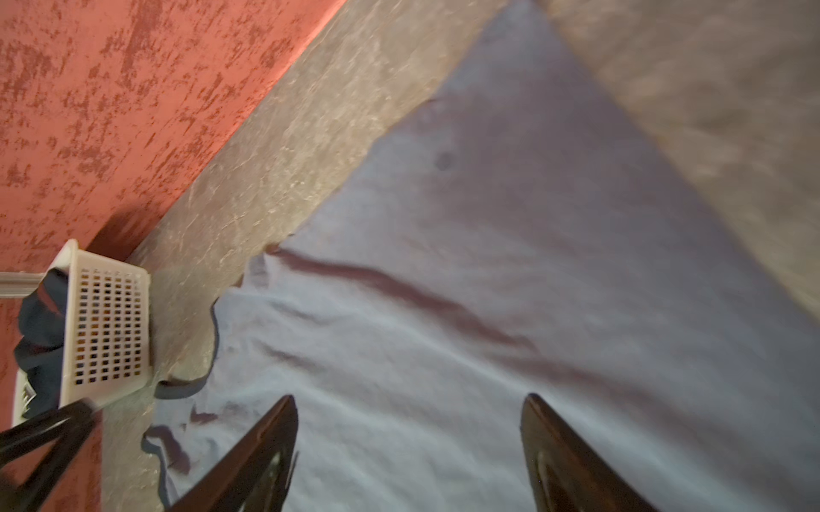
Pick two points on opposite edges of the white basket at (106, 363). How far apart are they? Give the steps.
Real size ≈ 21.7 cm
Edge pixels: (98, 255), (109, 402)
Size in the image = √((109 - 98)² + (402 - 255)²) = 147 px
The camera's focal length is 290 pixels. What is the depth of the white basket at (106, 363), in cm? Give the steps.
Depth = focal length × real size / size in the image = 290 × 21.7 / 147 = 42.8 cm
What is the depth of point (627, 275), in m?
0.162
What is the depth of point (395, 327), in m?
0.238
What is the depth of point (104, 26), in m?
0.296
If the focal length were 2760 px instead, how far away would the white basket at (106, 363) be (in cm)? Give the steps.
Depth = focal length × real size / size in the image = 2760 × 21.7 / 147 = 407.4 cm
